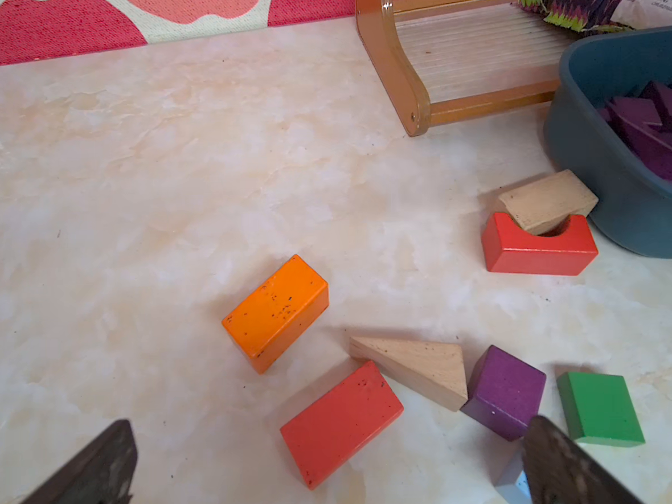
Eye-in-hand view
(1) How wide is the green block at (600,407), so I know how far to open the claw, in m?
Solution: 0.033m
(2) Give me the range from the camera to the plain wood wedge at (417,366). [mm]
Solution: 199mm
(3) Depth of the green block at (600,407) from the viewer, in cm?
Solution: 19.6cm
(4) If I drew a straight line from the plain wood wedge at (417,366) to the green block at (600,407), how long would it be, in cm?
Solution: 9.5cm
